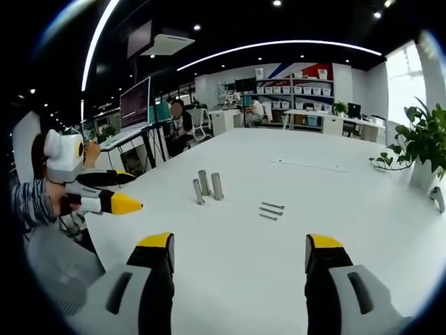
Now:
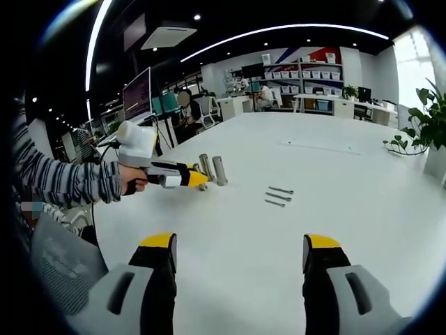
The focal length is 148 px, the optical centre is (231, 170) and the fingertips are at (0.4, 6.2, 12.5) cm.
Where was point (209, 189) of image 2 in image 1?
[206, 203]
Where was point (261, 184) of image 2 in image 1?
[255, 199]
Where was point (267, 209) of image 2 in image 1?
[261, 223]
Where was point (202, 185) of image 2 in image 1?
[200, 199]
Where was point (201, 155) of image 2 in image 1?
[200, 172]
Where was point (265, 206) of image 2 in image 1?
[259, 220]
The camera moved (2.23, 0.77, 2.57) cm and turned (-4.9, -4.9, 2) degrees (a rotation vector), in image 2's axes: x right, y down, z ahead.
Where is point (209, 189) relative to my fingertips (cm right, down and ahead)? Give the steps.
In image 1: (206, 203)
Lens distortion: small
Corrected for the turn = (206, 203) rotated by (4.9, 4.9, -2) degrees = (220, 190)
Shift in x = 220 − 209 = 11 px
Pixels from centre = 220 − 231 = -11 px
Depth = (focal length × move right − pixels from centre × move ahead) ÷ shift = (148 × 2.23 − (-11) × 2.57) ÷ 11 = (330.04 − (-28.27)) ÷ 11 = 358.31 ÷ 11 = 32.6 cm
Right of the camera ≈ -5.0 cm
Down from the camera ≈ 4.2 cm
Offset = (right, down, depth) − fingertips = (-5.0, 4.2, 32.6) − (0.4, 6.2, 12.5) = (-5.4, -2.0, 20.1) cm
Between the fingers? no
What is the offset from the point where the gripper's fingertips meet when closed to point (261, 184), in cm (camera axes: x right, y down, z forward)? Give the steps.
In image 1: (255, 199)
Lens distortion: small
Corrected for the turn = (255, 199) rotated by (4.9, 4.9, -2) degrees = (269, 185)
Shift in x = 269 − 261 = 8 px, too small to triangulate
Depth by eye ≈ 31.0 cm
Right of the camera = (x − centre x) × depth ÷ focal length = (261 − 231) × 31.0 ÷ 148 = 6.3 cm
Down from the camera = (y − centre y) × depth ÷ focal length = (184 − 170) × 31.0 ÷ 148 = 2.9 cm
Offset = (right, down, depth) − fingertips = (6.3, 2.9, 31.0) − (0.4, 6.2, 12.5) = (5.9, -3.3, 18.5) cm
Between the fingers? no
